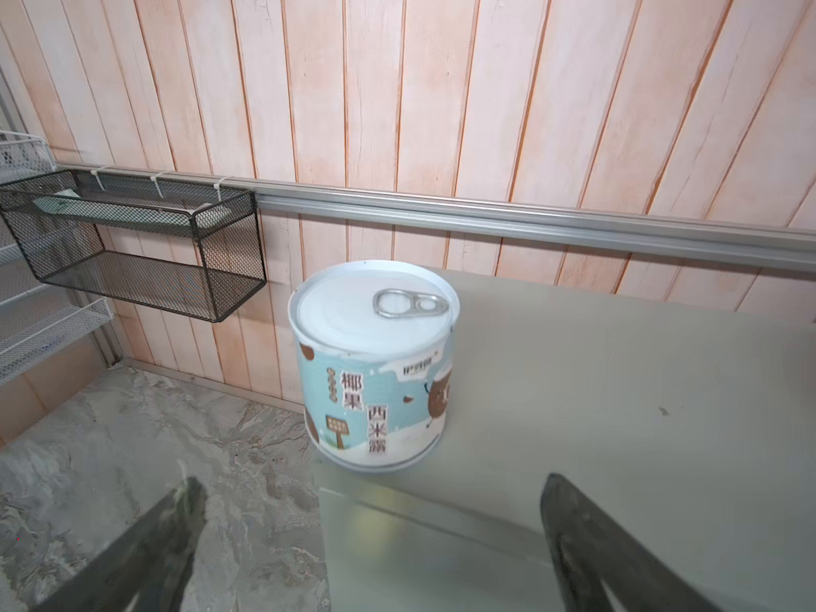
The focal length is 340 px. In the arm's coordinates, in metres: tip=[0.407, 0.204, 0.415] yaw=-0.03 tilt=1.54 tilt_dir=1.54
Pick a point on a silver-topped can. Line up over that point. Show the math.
Silver-topped can: at (370, 313)
Going straight down, the gripper lands at: (366, 588)
Error right in the image ≈ 0.002 m
Error up in the image ≈ 0.067 m
Image right, in the arm's axes = (cos(yaw), sin(yaw)) = (cos(-0.03), sin(-0.03)) = (1.000, -0.030)
Image up, in the arm's axes = (-sin(yaw), cos(yaw)) = (0.030, 1.000)
Move = error right * image right + error up * image up = 0.002 * (1.000, -0.030) + 0.067 * (0.030, 1.000) = (0.004, 0.067) m
Target = tip + move = (0.407, 0.204) + (0.004, 0.067) = (0.411, 0.271) m
Length of the move = sqrt(0.004^2 + 0.067^2) = 0.067 m
Already lined up (within 0.02 m)? 0.067 >= 0.02, so no
